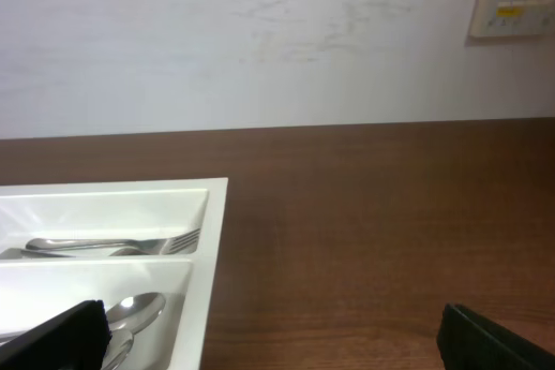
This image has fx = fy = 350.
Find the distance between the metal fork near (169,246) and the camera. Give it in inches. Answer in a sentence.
The distance between the lens and the metal fork near (169,246) is 14.0 in.
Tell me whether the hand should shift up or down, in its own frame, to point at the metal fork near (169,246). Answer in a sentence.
For pointing at the metal fork near (169,246), the required vertical shift in the gripper's own frame is down.
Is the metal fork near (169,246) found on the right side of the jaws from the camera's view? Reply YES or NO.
NO
